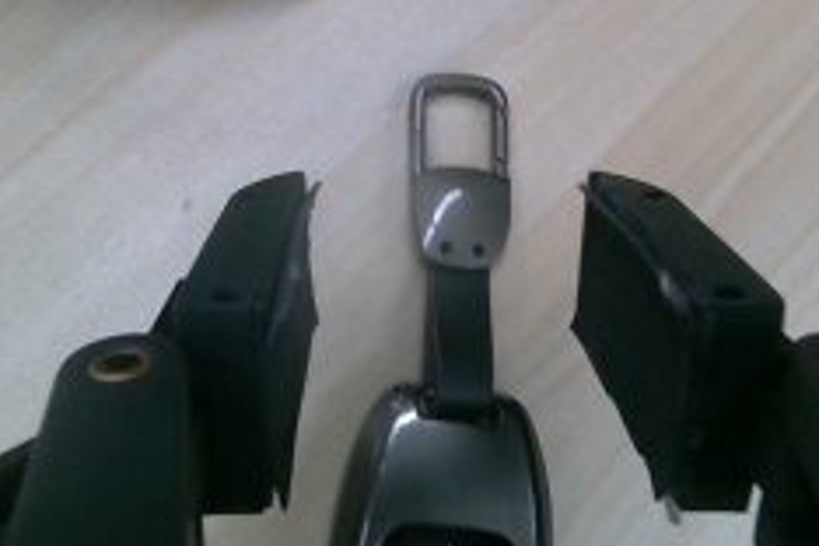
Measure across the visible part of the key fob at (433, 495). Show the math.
Real size ≈ 3.6 cm
Opposite edges: (344, 495), (547, 495)
Size in the image = 547 − 344 = 203 px
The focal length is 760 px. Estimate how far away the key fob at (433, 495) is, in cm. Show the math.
Depth = focal length × real size / size in the image = 760 × 3.6 / 203 = 13.5 cm
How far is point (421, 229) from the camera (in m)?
0.154
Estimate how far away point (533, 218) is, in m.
0.166
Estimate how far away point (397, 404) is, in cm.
14.1
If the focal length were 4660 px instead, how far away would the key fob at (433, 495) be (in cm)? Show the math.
Depth = focal length × real size / size in the image = 4660 × 3.6 / 203 = 82.6 cm
